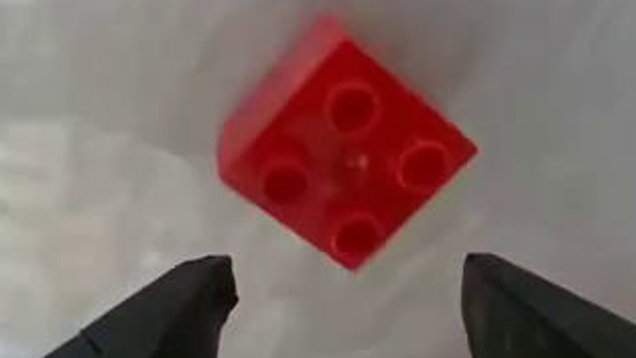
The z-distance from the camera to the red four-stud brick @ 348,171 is 11.2cm.
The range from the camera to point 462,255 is 14.8cm.
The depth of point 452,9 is 12.3cm.
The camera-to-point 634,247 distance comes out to 15.5cm.
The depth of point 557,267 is 15.4cm.
